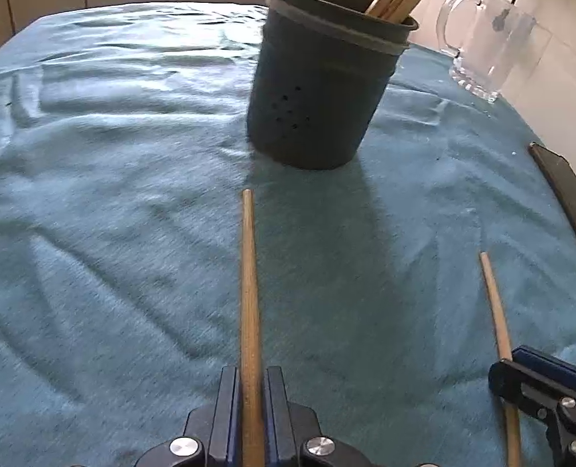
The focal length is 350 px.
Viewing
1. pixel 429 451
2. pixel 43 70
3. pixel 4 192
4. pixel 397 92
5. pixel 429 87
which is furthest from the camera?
pixel 429 87

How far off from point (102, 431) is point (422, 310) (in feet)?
0.506

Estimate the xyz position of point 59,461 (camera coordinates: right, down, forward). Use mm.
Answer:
(-81, 79, 86)

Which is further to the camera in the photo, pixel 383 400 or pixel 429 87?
pixel 429 87

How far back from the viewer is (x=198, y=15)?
377mm

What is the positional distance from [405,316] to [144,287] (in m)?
0.121

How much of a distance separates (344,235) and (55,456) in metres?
0.168

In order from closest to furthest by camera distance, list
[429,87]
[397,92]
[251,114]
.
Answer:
[251,114] < [397,92] < [429,87]

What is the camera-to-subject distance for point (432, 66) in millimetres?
434

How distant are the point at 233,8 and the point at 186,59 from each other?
0.207m

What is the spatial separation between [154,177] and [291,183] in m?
0.076

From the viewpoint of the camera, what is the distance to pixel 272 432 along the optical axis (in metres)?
0.080

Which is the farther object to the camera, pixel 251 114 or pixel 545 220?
pixel 545 220

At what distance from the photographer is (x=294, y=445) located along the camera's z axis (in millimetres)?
74

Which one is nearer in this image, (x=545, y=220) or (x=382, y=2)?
(x=382, y=2)

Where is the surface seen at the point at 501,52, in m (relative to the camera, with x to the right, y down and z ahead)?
(0.293, -0.257, 0.369)

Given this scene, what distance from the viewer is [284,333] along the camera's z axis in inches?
5.59

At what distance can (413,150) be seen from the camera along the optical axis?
25.9cm

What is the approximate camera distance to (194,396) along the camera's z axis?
0.383 ft

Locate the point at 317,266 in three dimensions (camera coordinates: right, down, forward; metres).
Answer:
(0.014, 0.015, 0.168)

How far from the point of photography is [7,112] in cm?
20.1

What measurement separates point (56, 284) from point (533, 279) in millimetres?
288

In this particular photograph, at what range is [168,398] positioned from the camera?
0.373ft
